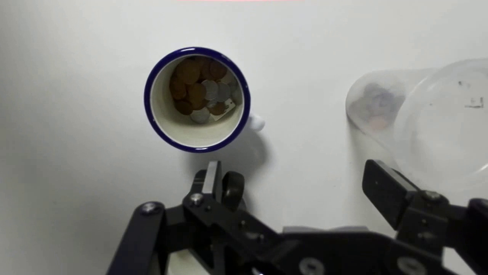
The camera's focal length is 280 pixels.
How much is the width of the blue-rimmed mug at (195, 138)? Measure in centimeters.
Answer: 9.0
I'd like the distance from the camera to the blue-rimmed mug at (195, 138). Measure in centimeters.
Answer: 27.6
